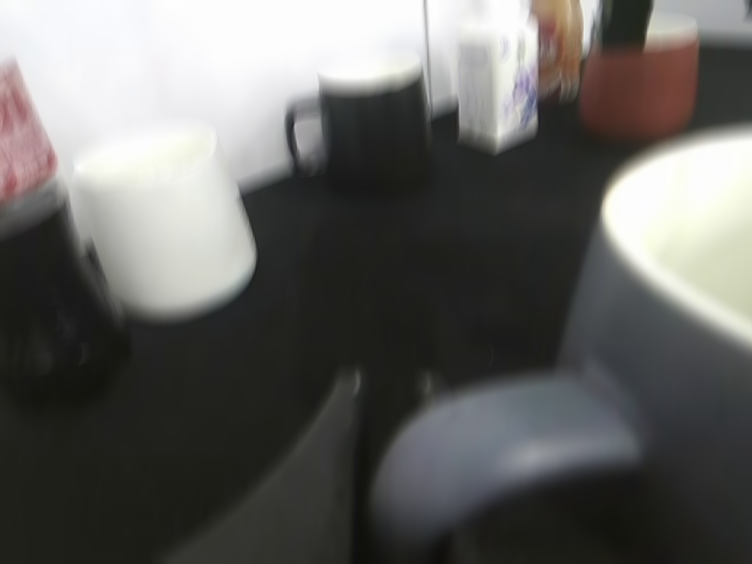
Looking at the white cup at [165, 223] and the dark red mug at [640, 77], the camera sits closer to the white cup.
